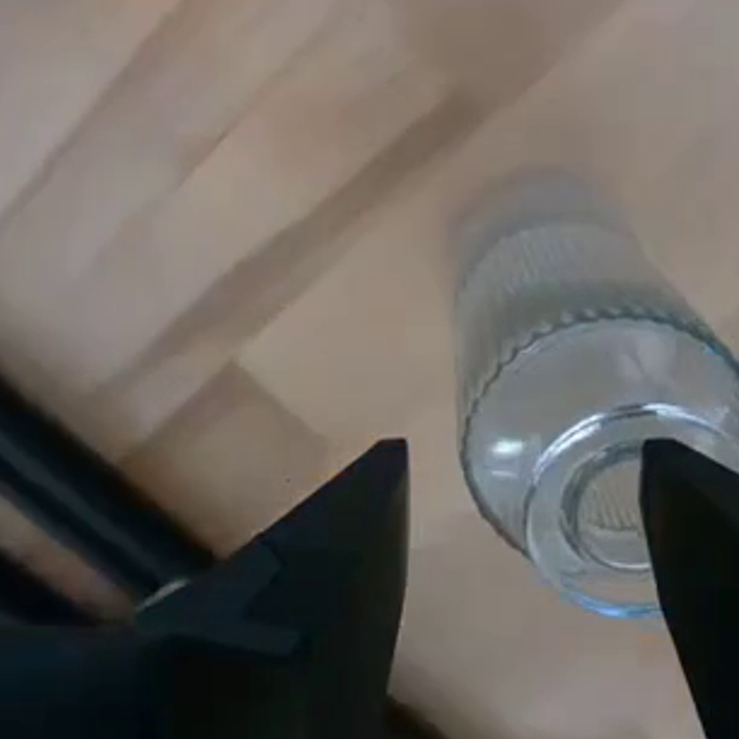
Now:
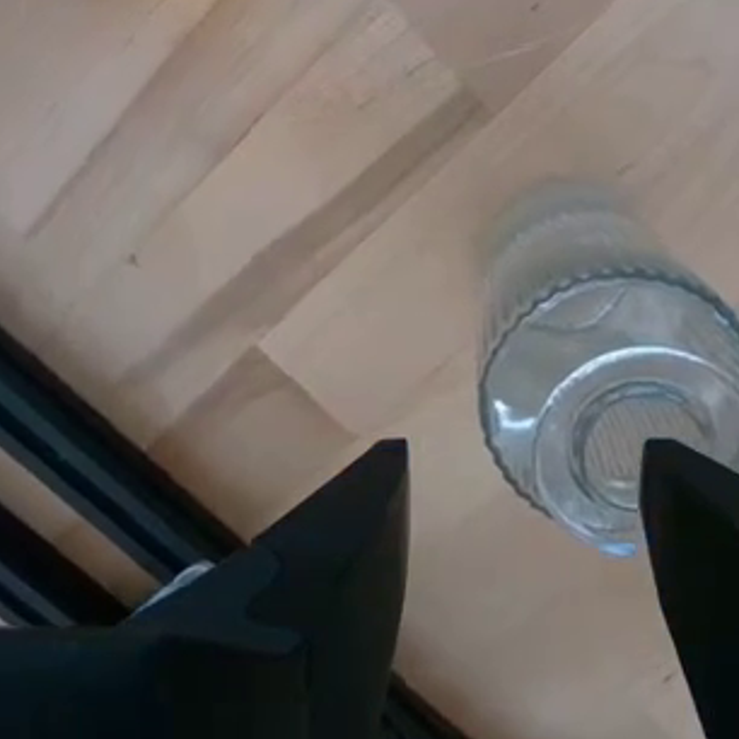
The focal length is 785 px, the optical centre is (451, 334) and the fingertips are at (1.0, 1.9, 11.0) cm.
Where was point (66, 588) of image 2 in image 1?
[33, 604]
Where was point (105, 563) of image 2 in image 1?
[74, 581]
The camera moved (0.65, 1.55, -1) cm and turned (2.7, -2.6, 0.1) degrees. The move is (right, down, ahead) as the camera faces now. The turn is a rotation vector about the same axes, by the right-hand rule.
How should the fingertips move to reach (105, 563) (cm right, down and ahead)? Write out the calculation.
Same point in image 1: (74, 581)
Lens distortion: small
Without the rotation = (74, 581) rotated by (-2.7, 2.6, -0.1) degrees = (112, 617)
Shift in y = 617 − 563 = 54 px
Pixels from centre = 617 − 334 = 283 px
Depth = (focal length × move down − pixels from centre × move ahead) ÷ shift = (785 × 1.55 − 283 × (-1)) ÷ 54 = (1216.75 − (-283)) ÷ 54 = 1499.75 ÷ 54 = 27.8 cm
Right of the camera ≈ -12.4 cm
Down from the camera ≈ 8.2 cm
Offset = (right, down, depth) − fingertips = (-12.4, 8.2, 27.8) − (1.0, 1.9, 11.0) = (-13.4, 6.3, 16.8) cm
Between the fingers? no
